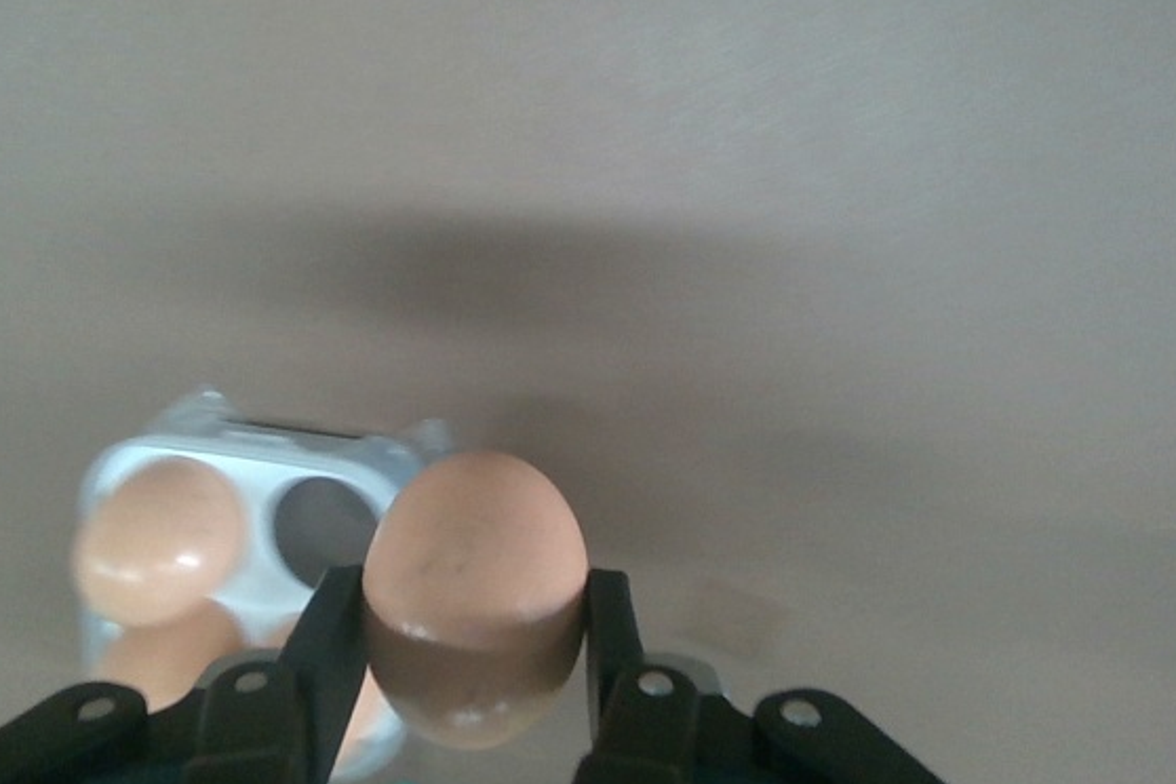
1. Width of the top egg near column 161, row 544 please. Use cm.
about 5.0 cm
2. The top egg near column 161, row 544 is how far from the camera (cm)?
about 22.4 cm
